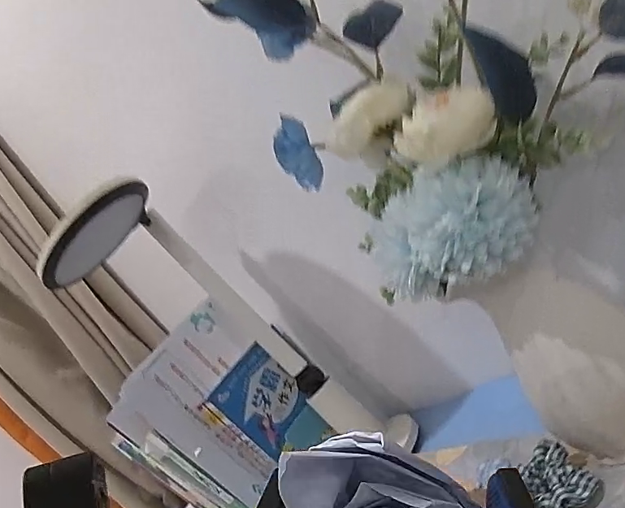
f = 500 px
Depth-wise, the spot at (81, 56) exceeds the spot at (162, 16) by 12 centimeters.
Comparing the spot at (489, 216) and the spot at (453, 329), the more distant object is the spot at (453, 329).
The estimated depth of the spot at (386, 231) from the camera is 28 centimeters.
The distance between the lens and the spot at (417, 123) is 24 centimeters.
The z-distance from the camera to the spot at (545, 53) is 25 centimeters.
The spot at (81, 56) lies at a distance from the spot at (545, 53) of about 63 centimeters.
